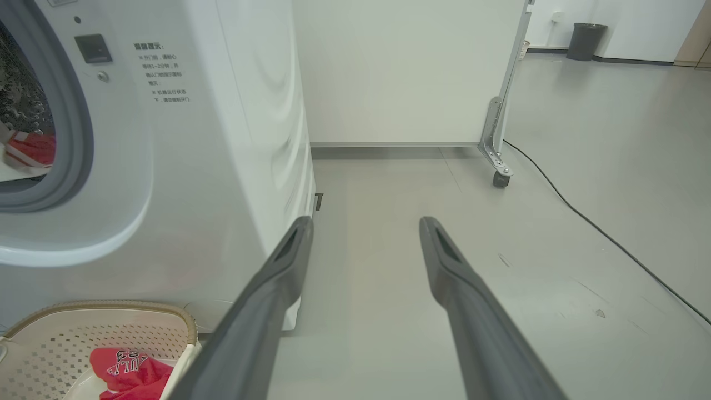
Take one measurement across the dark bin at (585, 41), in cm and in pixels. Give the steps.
True span ≈ 26.9 cm
Endpoints: (571, 38), (598, 44)
Span in pixels = √((598 − 571)² + (44 − 38)²) = 28 px
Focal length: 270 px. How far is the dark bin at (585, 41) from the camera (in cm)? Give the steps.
Depth = focal length × true span ÷ span in pixels = 270 × 26.9 ÷ 28 = 259.4 cm
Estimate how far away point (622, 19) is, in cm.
243.7
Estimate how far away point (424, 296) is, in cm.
55.0
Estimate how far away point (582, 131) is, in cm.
114.9
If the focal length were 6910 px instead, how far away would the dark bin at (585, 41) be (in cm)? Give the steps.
Depth = focal length × true span ÷ span in pixels = 6910 × 26.9 ÷ 28 = 6638.5 cm
